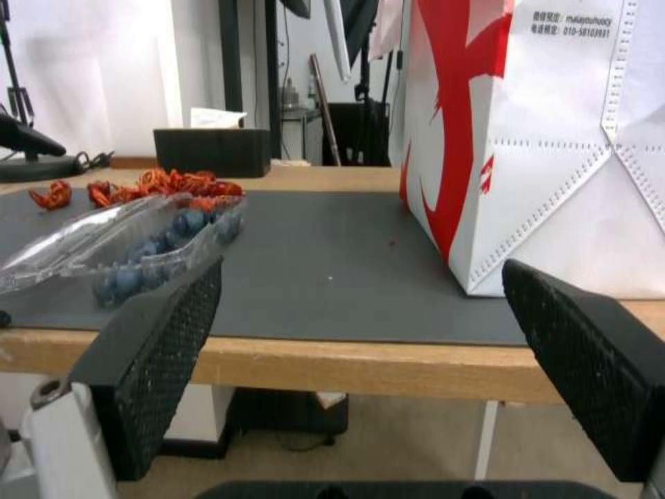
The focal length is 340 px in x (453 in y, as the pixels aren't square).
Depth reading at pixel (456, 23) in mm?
281
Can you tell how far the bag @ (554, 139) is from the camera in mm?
250
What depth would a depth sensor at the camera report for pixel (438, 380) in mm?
222
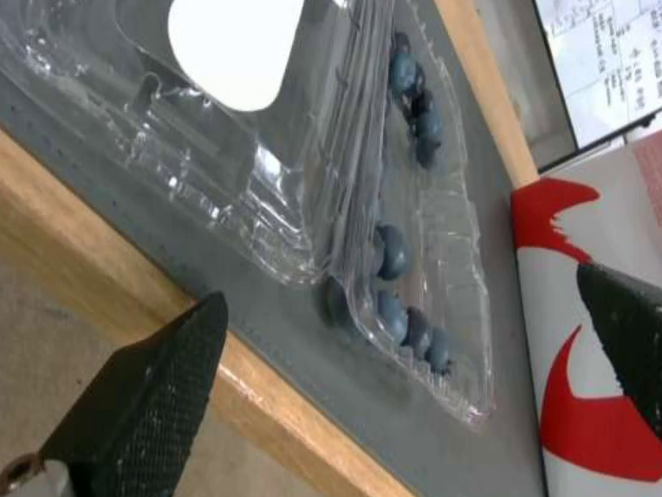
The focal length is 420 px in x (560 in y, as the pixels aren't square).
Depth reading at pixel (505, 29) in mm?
2721
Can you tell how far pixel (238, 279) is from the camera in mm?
138
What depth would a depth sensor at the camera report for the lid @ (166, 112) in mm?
131
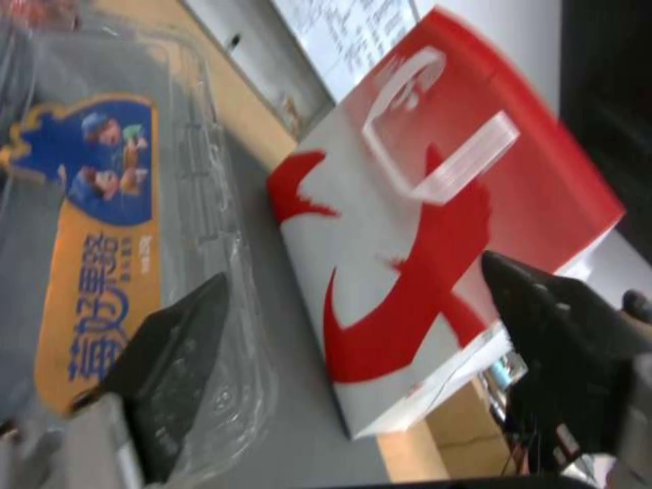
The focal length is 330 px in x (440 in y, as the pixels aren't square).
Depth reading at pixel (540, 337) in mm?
93
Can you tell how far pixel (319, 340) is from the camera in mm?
378
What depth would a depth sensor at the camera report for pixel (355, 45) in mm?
2748
